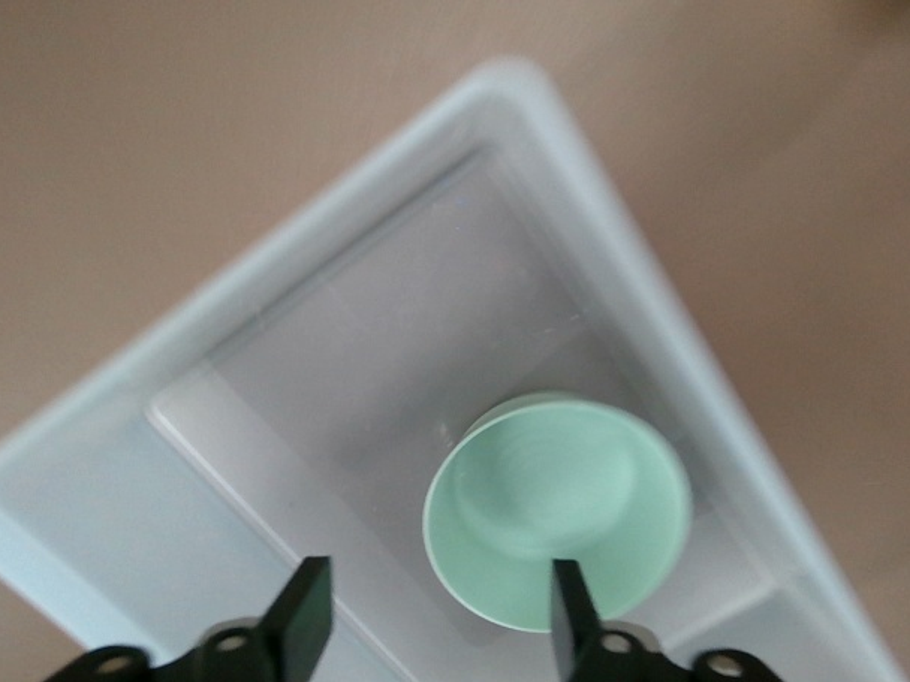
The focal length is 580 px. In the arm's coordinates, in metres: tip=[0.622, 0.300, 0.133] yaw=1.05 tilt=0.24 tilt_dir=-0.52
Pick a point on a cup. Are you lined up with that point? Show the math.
Cup: pixel (557, 474)
Spot straight below the gripper: (456, 397)
Error right in the image ≈ 0.054 m
Error up in the image ≈ -0.045 m
Image right, in the arm's axes = (cos(yaw), sin(yaw)) = (cos(1.05), sin(1.05)) = (0.498, 0.867)
Image up, in the arm's axes = (-sin(yaw), cos(yaw)) = (-0.867, 0.498)
Move = error right * image right + error up * image up = 0.054 * (0.498, 0.867) + (-0.045) * (-0.867, 0.498) = (0.066, 0.024) m
Target = tip + move = (0.622, 0.300) + (0.066, 0.024) = (0.688, 0.324) m
Length of the move = sqrt(0.066^2 + 0.024^2) = 0.070 m
Lined up (within 0.02 m)? 0.070 >= 0.02, so no
